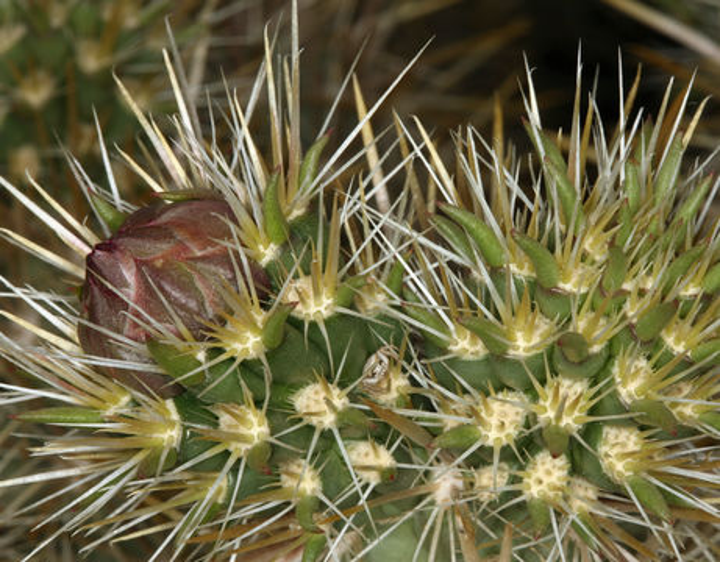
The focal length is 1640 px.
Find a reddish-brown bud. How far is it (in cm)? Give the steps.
Location: (158, 283)
Edges: (99, 356), (224, 202)
Apparent span = sqrt((224 - 99)**2 + (356 - 202)**2) = 198 px
Actual span ~ 2.1 cm
Depth = focal length * actual span / apparent span = 1640 * 2.1 / 198 = 17.4 cm
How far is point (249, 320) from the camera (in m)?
0.174
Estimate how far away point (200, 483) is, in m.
0.179
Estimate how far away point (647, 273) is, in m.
0.182
